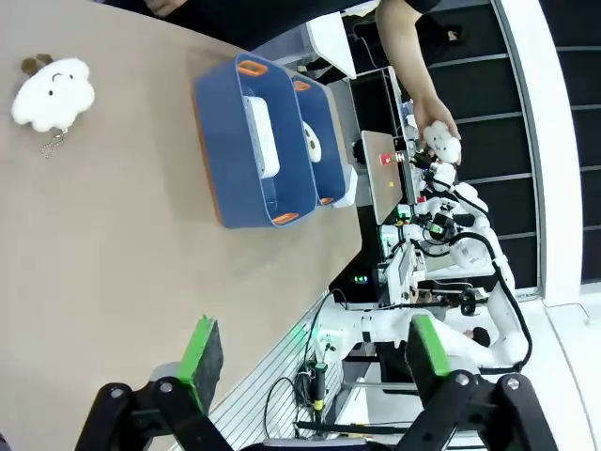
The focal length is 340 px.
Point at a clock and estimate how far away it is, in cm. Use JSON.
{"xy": [260, 136], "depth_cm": 50.8}
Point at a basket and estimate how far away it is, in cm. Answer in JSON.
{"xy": [220, 160], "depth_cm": 49.5}
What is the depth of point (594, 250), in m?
3.168
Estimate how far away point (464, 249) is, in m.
1.093
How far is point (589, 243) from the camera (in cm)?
319.5
